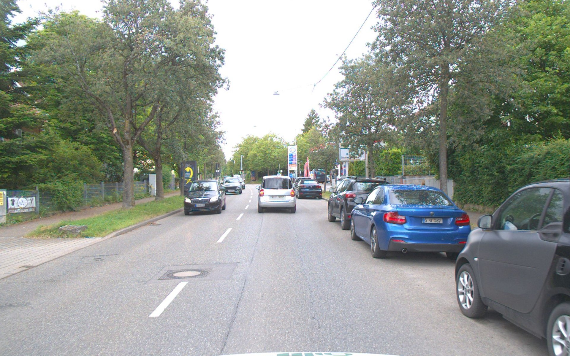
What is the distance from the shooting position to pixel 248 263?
858 centimetres

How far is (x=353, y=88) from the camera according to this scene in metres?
24.6

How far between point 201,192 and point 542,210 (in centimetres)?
1844

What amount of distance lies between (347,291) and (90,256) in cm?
645

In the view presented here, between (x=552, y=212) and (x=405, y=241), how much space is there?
441 centimetres

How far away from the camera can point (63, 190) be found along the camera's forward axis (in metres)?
20.7

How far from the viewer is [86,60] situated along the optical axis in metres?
22.3

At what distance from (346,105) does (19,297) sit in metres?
17.6

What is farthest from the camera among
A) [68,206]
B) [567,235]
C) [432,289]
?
[68,206]

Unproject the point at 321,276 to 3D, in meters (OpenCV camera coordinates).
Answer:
(0.49, 1.49, 7.36)

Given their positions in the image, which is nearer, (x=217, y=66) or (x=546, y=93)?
(x=546, y=93)

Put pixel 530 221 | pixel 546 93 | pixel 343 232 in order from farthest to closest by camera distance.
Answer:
pixel 546 93 → pixel 343 232 → pixel 530 221

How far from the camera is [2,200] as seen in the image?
15972 millimetres

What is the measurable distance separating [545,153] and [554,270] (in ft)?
37.8

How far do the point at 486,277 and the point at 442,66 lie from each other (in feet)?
28.2

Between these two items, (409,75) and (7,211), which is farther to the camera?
(7,211)

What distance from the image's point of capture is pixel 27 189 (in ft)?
62.4

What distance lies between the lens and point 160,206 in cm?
2312

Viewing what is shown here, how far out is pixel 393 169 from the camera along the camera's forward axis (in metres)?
34.4

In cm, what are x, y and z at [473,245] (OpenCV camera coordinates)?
(213, 77, 554)

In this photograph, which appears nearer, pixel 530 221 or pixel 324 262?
pixel 530 221

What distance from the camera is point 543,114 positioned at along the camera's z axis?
53.2 ft

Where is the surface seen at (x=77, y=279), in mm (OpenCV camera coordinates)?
(-3481, 1625, 7842)
